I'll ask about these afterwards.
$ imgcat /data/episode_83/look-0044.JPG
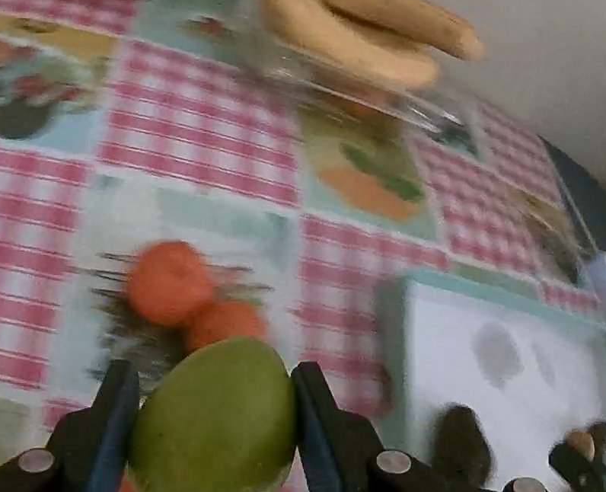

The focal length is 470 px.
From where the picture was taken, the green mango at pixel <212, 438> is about 90 millimetres away.
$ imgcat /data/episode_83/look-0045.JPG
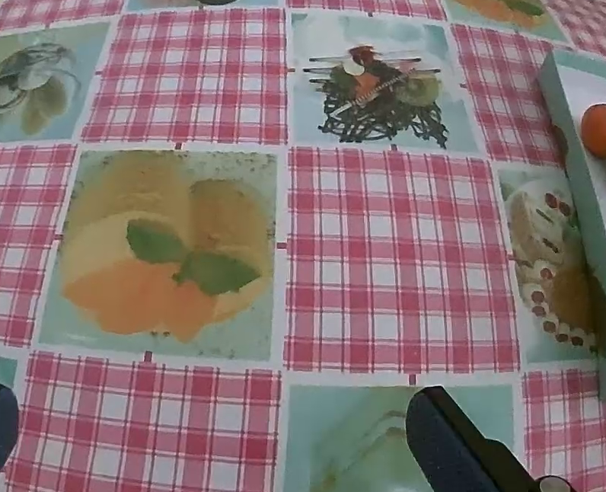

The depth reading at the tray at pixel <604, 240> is 218 millimetres.
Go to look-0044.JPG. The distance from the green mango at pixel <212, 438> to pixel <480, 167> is 413 millimetres.
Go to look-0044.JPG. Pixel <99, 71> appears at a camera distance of 258 millimetres.
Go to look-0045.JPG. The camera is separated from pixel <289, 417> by 194 millimetres.
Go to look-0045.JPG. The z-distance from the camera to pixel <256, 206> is 239 millimetres.
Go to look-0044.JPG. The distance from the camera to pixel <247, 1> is 307 millimetres.
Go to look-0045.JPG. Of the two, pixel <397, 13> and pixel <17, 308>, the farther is pixel <397, 13>.
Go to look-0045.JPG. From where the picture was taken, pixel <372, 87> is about 283 millimetres away.
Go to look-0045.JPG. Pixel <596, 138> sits 261 millimetres from the camera.
